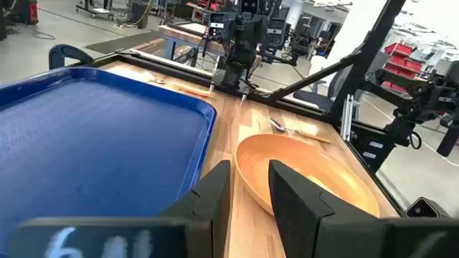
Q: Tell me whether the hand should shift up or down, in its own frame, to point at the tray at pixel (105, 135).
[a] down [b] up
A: [a]
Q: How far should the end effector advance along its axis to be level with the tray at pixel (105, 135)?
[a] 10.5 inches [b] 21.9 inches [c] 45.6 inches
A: [a]
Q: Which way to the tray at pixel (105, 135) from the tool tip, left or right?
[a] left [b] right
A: [a]
